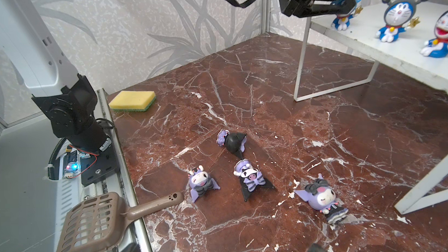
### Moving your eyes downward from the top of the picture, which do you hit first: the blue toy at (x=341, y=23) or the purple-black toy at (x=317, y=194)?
the blue toy

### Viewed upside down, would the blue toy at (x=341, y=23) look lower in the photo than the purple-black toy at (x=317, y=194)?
yes

